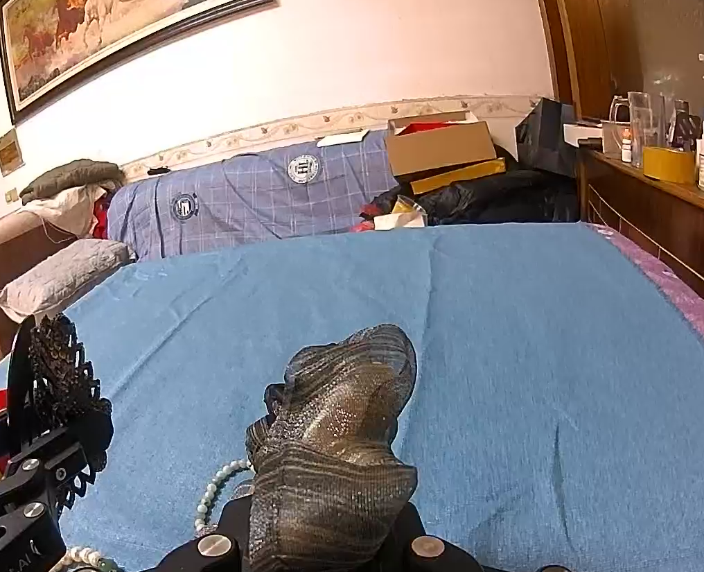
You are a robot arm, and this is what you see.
* **depth of the surface at (249, 65):** 70 in
* **the surface at (299, 438) z distance from camera:** 3 in
* **the surface at (102, 484) vs the surface at (183, 359) farther:** The surface at (183, 359)
* **which nearer the surface at (77, 161) vs the surface at (409, 10):** The surface at (409, 10)
* **measured distance the surface at (409, 10) to the surface at (299, 438):** 76 in
